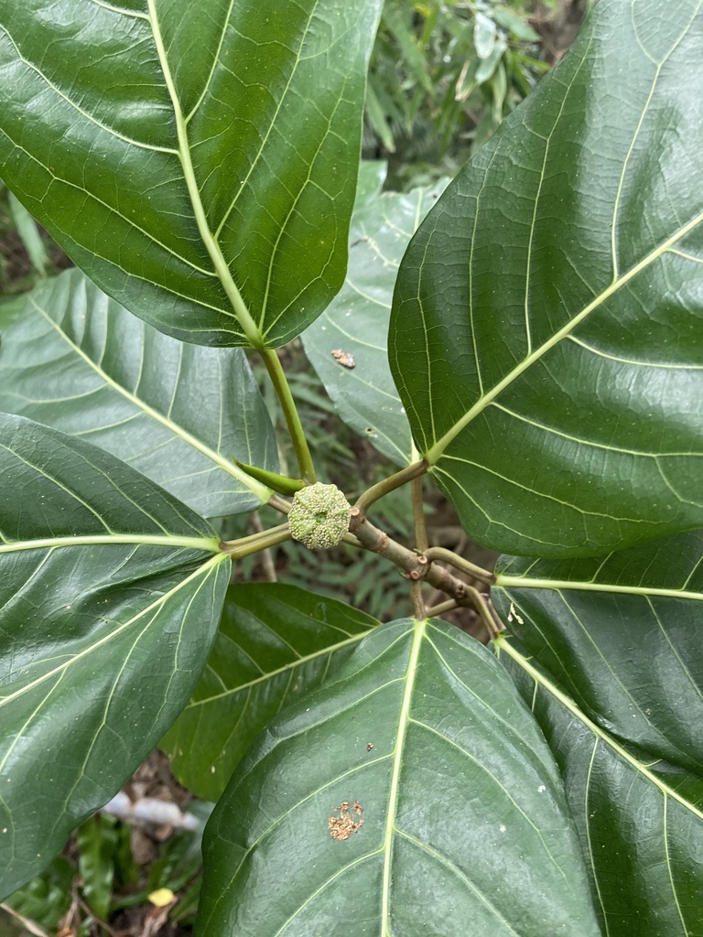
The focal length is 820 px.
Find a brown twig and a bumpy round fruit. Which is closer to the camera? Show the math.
Brown twig: at (421, 569), depth: about 28.8 cm
Bumpy round fruit: at (319, 516), depth: about 24.1 cm
Comparison: 24.1 < 28.8
Answer: bumpy round fruit
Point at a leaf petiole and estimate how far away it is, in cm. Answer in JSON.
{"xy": [289, 414], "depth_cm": 25.9}
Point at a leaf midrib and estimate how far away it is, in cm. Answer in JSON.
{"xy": [161, 418], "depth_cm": 32.6}
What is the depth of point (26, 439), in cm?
24.0
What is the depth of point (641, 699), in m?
0.25
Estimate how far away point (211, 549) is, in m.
0.26
